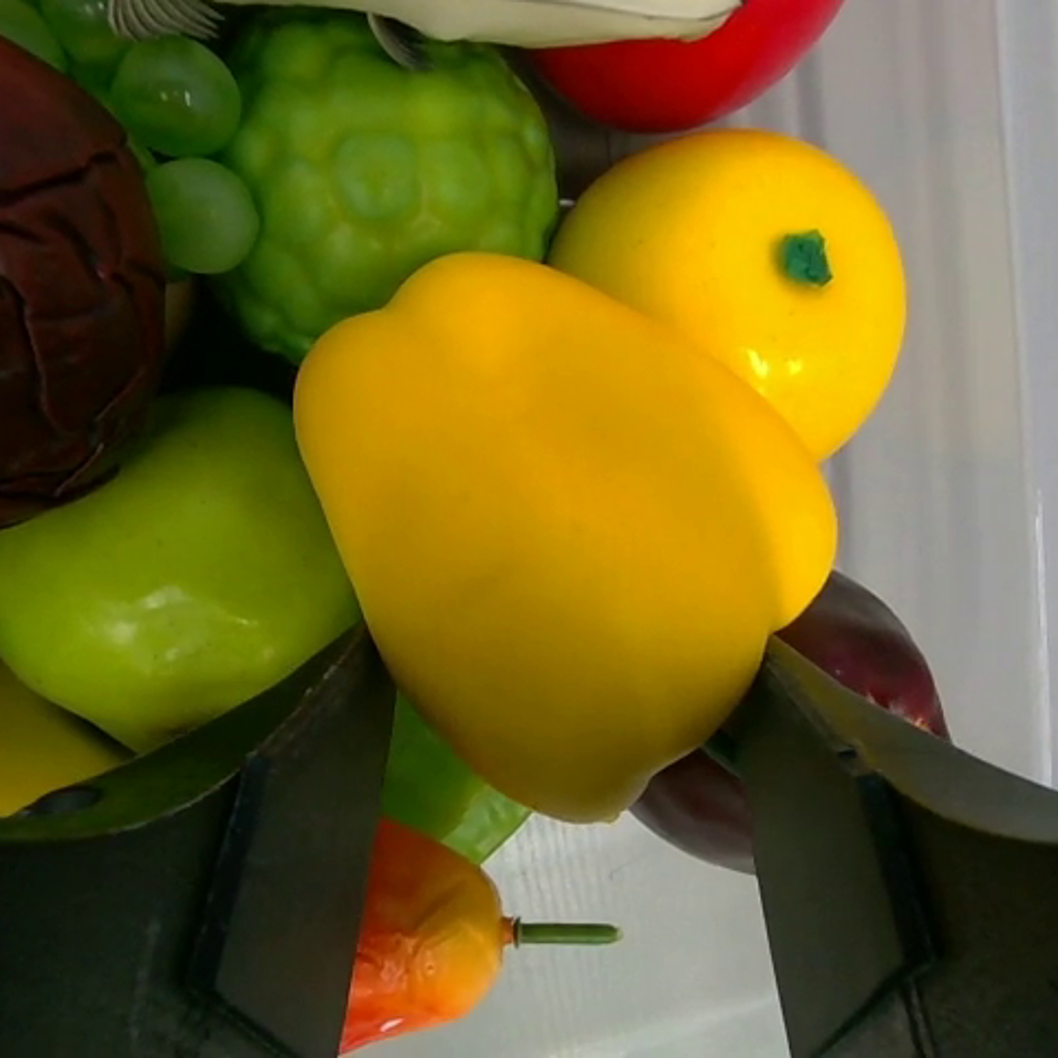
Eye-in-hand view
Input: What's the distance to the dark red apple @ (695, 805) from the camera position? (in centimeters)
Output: 17.5 cm from the camera.
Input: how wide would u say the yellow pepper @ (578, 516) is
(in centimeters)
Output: Best guess: 8.3 cm.
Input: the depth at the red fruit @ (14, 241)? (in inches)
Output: 4.1 in, roughly.
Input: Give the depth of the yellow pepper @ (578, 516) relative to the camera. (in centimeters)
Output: Close to 11.9 cm.
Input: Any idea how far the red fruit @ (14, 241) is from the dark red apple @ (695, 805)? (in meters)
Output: 0.148 m
